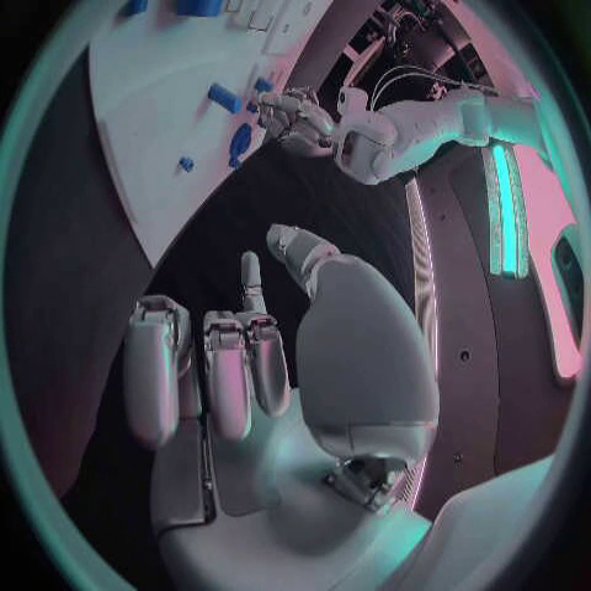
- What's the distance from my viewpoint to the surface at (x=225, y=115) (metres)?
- roughly 0.183m
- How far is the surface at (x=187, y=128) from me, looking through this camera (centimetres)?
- roughly 12.9cm
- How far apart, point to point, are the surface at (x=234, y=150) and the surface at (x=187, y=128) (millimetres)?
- roughly 168mm
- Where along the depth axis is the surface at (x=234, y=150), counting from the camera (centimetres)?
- roughly 27.5cm
